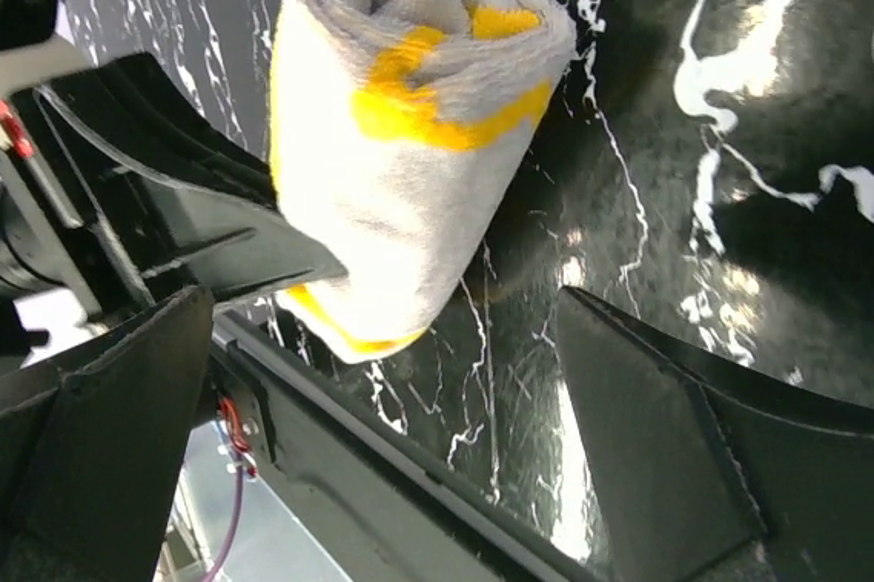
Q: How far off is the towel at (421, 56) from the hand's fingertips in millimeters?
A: 60 mm
